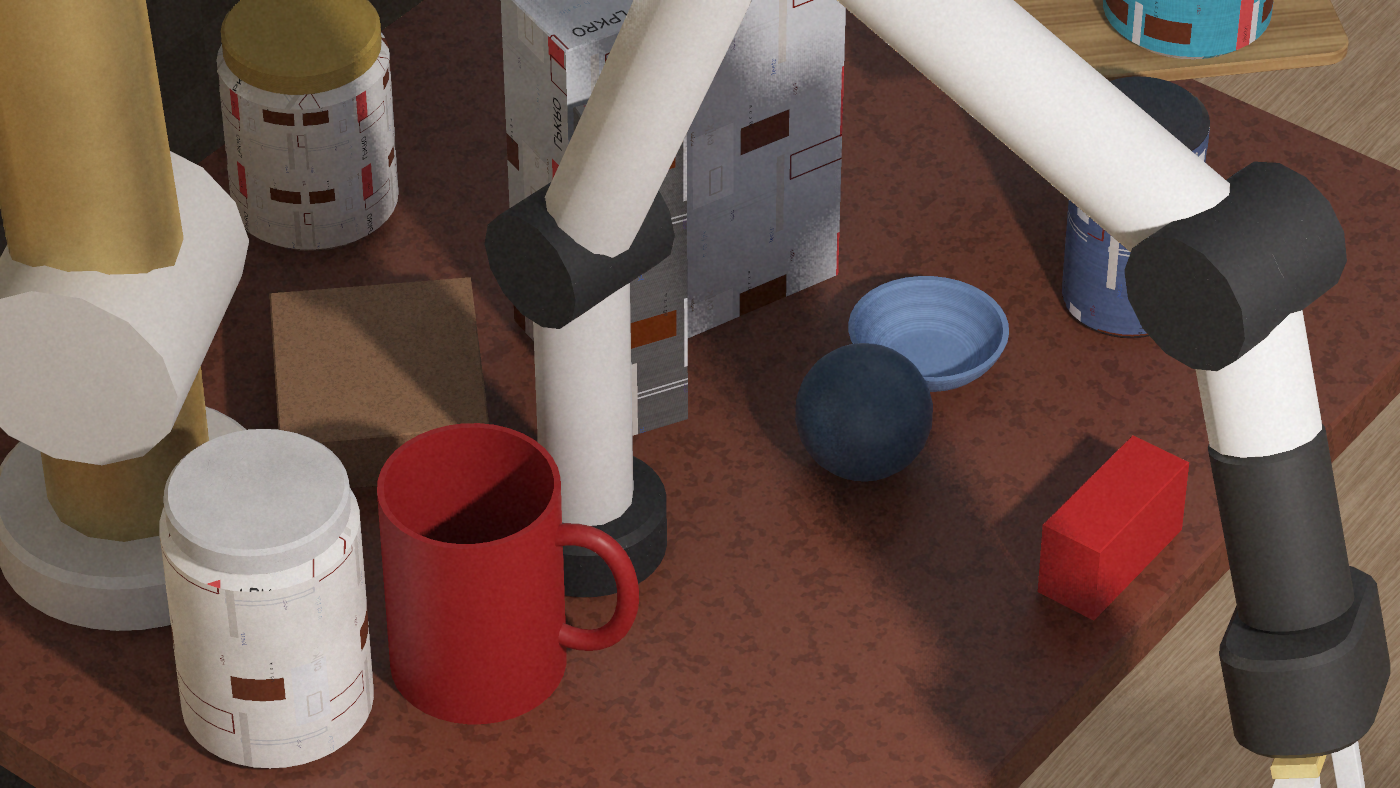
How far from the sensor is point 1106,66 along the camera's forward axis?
2.058 metres

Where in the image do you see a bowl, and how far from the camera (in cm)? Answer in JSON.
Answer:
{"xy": [934, 327], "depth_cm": 203.6}

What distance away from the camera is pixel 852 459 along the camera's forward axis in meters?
1.923

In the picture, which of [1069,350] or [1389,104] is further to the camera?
[1389,104]

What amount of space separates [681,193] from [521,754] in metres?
0.276

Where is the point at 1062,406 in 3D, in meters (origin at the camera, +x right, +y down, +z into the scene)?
(0.180, 0.006, 1.999)

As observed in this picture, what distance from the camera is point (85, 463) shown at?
184.8cm

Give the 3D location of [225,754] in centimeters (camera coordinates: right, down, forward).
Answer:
(-21.3, 16.2, 181.2)

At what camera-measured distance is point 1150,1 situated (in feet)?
6.692

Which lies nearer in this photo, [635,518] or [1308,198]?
[1308,198]

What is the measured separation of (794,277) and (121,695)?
423mm

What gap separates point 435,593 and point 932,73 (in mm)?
382

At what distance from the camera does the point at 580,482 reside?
186.6 centimetres

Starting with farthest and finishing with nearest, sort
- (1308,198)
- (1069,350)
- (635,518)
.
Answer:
1. (1069,350)
2. (635,518)
3. (1308,198)

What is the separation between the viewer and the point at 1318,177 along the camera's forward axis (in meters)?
2.133

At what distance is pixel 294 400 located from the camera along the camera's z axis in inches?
76.91

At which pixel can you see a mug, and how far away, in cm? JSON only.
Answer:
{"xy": [486, 597], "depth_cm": 178.5}

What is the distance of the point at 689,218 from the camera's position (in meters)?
1.985

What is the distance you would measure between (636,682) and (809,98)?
316mm
